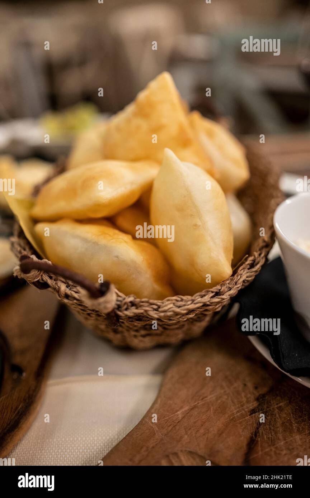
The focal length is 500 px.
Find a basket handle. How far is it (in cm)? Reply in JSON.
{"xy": [80, 280], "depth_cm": 35.7}
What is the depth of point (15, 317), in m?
0.506
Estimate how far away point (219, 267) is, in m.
0.410
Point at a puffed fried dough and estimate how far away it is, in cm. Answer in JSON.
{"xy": [192, 225], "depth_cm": 41.8}
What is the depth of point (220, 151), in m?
0.535
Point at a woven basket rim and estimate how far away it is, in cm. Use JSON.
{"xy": [172, 301], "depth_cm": 39.1}
